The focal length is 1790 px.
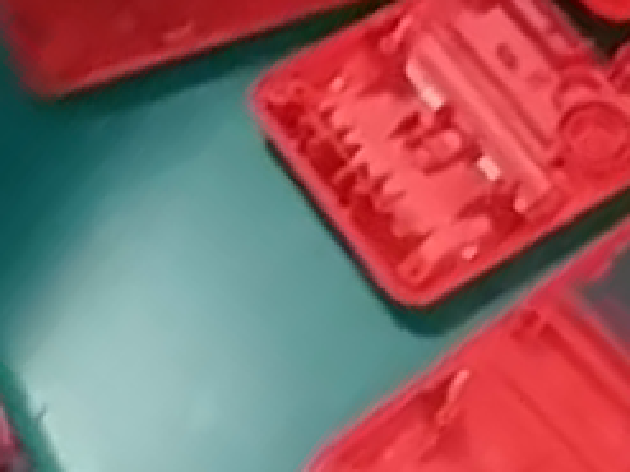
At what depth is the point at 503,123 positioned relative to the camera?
37.0 centimetres

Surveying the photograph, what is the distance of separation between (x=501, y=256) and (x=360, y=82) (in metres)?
0.049

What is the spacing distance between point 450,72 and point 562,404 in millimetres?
78

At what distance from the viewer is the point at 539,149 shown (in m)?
0.366

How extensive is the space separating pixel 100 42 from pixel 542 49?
0.092 metres

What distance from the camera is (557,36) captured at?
1.229ft

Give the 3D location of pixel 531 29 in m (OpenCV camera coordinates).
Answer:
(0.045, -0.043, 0.376)

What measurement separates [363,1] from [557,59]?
43 mm

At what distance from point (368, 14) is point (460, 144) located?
0.117 ft

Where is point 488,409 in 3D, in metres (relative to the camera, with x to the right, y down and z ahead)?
(0.033, 0.033, 0.337)

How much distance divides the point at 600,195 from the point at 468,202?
27 mm

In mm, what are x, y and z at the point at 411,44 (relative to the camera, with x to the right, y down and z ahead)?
(20, -40, 376)

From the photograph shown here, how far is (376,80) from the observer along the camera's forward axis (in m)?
0.374

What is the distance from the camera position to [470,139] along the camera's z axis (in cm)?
36.9

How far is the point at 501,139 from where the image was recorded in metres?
0.368

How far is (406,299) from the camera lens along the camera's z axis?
34.6cm

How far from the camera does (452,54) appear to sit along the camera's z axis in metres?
0.375

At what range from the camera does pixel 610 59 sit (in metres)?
0.369
